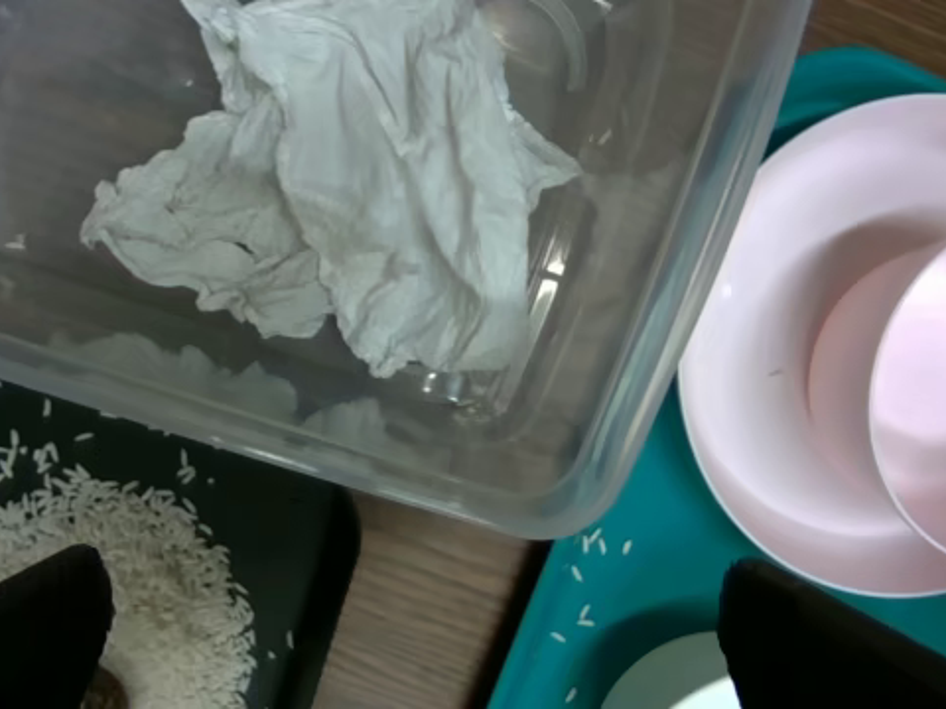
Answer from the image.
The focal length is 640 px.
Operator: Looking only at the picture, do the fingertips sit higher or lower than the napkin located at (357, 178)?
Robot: Lower
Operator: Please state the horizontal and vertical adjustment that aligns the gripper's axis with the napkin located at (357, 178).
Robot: Left by 0.7 in, up by 1.3 in
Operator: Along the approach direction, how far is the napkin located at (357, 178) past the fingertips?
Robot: 5.6 in
